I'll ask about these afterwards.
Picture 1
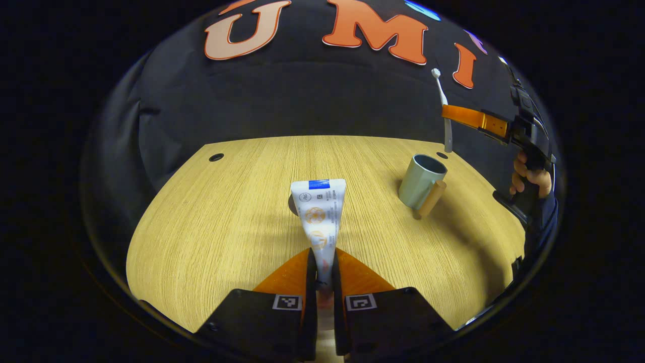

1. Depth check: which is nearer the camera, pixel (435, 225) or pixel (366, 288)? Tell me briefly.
The nearer one is pixel (366, 288).
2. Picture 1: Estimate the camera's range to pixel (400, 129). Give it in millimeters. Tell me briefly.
Maybe 728 mm.
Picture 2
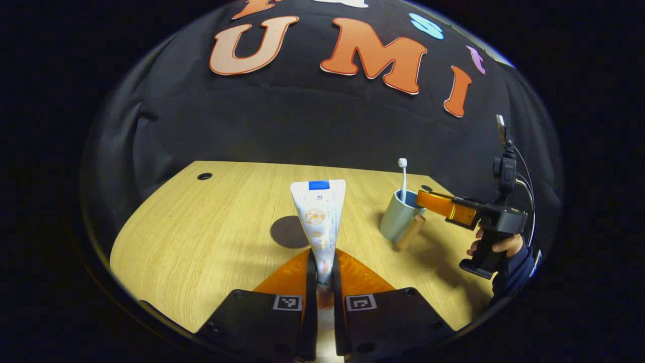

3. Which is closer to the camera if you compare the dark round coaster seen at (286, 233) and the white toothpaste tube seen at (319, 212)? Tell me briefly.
The white toothpaste tube is in front.
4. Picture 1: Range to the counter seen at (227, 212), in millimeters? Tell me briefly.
Somewhere near 339 mm.
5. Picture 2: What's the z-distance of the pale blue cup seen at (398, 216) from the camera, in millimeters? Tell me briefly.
Estimated at 314 mm.
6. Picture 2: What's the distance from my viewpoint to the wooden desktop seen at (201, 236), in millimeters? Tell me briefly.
I'd estimate 258 mm.
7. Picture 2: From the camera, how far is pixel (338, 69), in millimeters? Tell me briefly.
The depth is 452 mm.
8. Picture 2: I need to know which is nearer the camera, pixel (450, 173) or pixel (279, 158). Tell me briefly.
Pixel (279, 158) is closer.
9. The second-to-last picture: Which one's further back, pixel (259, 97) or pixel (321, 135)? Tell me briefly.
Farther: pixel (321, 135)
